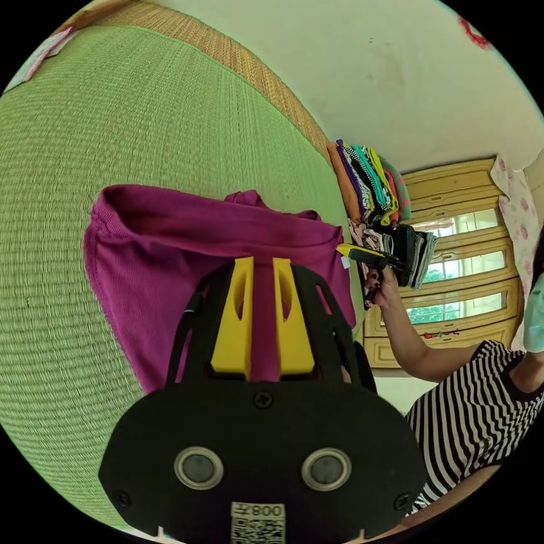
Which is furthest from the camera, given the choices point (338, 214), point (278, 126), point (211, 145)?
point (338, 214)

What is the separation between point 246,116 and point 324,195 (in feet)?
1.648

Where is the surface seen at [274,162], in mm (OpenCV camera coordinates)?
(10, -289, 418)

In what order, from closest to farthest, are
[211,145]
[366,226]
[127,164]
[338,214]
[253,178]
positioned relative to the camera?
1. [127,164]
2. [211,145]
3. [253,178]
4. [338,214]
5. [366,226]

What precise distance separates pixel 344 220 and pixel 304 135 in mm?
536

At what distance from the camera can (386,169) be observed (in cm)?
133.7

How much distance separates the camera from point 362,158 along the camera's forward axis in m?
0.933

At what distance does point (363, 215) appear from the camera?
1.035 metres

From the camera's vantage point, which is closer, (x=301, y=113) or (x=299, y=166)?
(x=299, y=166)

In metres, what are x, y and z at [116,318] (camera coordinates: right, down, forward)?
(-0.144, 0.045, 0.121)

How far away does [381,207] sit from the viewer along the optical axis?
0.956 meters

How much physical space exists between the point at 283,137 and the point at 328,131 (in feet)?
3.110

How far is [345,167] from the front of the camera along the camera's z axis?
99.3 cm

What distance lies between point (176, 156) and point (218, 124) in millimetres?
148

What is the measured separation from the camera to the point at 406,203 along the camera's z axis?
1299 mm

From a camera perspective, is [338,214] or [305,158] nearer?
[305,158]

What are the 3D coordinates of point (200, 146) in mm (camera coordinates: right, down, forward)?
(-118, -209, 235)

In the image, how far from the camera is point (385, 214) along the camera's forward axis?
39.35 inches

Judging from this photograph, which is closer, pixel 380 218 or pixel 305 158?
pixel 305 158

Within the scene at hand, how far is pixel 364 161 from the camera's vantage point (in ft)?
3.055

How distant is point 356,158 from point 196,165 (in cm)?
113.6

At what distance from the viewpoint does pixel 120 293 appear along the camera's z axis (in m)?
0.122

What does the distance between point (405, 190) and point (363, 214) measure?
82.3 centimetres
